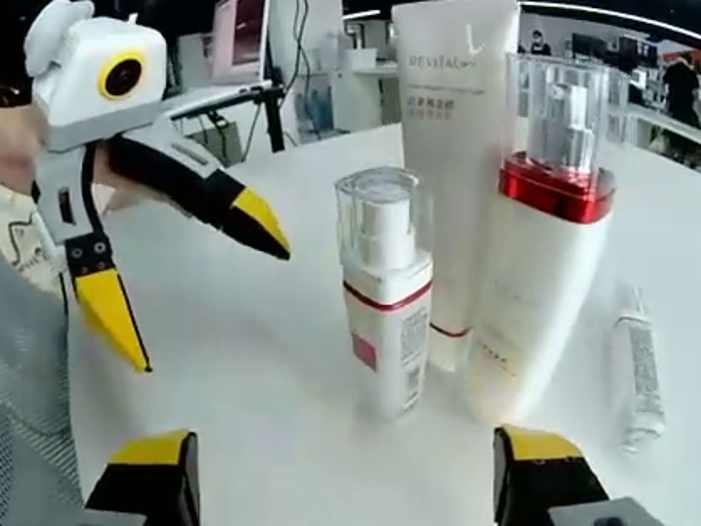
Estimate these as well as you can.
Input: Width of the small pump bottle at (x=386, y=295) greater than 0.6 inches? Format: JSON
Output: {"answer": true}
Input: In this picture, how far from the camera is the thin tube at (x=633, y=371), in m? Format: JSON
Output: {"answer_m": 0.141}
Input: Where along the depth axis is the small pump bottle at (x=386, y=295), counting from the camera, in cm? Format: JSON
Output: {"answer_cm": 12.3}
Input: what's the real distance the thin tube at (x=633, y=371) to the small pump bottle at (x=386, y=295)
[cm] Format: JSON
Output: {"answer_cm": 15.0}
